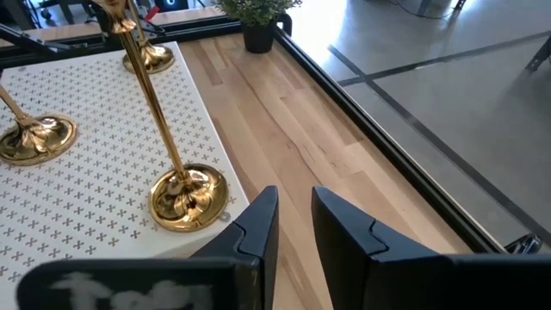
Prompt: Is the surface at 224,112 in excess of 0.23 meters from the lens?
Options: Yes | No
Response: Yes

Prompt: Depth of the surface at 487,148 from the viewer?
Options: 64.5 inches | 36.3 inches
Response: 64.5 inches

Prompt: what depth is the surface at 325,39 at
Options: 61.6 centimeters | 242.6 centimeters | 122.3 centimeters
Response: 242.6 centimeters

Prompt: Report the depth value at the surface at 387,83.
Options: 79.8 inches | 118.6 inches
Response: 79.8 inches

